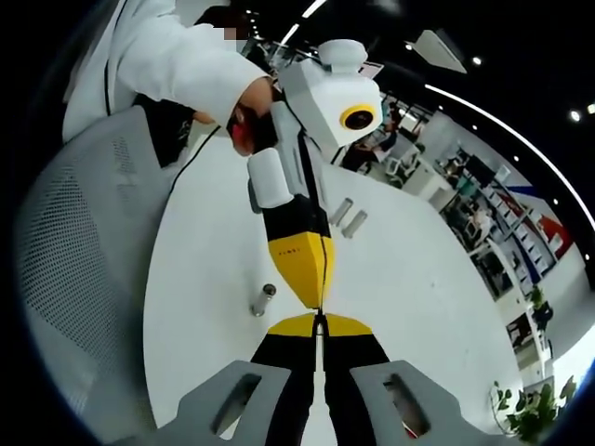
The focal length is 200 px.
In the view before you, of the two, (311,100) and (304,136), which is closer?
(311,100)

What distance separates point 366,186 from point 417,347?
21.08 inches

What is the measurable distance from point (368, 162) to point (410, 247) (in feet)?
7.01

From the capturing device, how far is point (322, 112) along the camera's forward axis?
0.383 ft

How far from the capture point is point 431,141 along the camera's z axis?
444.2cm

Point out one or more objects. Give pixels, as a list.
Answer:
- mesh chair (85, 280)

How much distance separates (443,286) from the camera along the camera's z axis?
0.45 m

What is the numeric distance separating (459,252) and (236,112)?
97.6cm

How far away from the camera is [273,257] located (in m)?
0.11

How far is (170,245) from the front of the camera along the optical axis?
22.1 cm

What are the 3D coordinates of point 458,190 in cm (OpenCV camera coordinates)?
(285.0, -71.1, 294.4)

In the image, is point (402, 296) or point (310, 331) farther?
point (402, 296)

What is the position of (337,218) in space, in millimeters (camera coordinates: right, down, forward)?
(58, -17, 406)

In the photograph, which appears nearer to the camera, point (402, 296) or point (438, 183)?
point (402, 296)

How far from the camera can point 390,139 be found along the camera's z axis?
2082mm

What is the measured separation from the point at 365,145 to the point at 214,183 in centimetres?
227.0

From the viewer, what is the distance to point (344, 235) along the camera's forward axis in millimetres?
405

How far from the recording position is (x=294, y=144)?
0.376 ft
